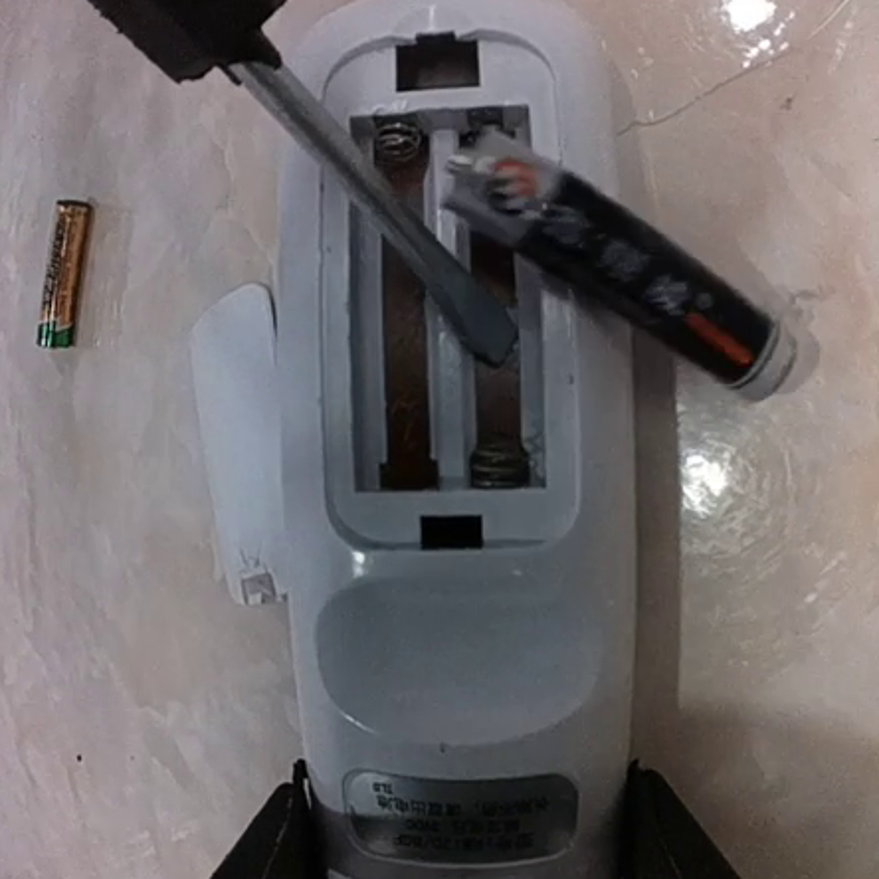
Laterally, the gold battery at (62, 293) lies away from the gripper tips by 4 inches to the left.
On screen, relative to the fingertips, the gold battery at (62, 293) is higher.
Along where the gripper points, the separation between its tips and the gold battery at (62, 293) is 5 inches.
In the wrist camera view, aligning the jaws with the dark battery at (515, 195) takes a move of 0 inches to the right and 3 inches up.
